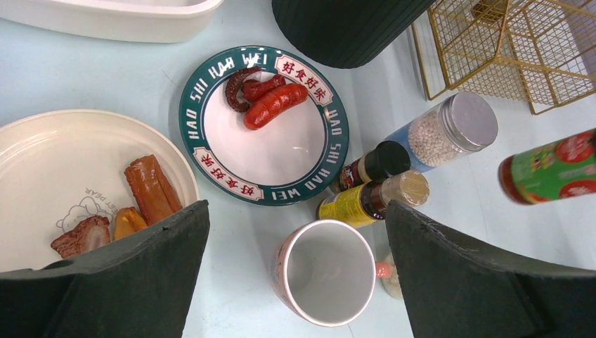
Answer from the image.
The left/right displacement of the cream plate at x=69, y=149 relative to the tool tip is 21.8 cm left.
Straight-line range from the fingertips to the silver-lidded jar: 19.5 cm.
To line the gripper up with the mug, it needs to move 2.6 cm right.
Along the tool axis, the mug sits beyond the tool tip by 3.8 cm.
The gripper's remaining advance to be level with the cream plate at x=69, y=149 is 11.7 cm.
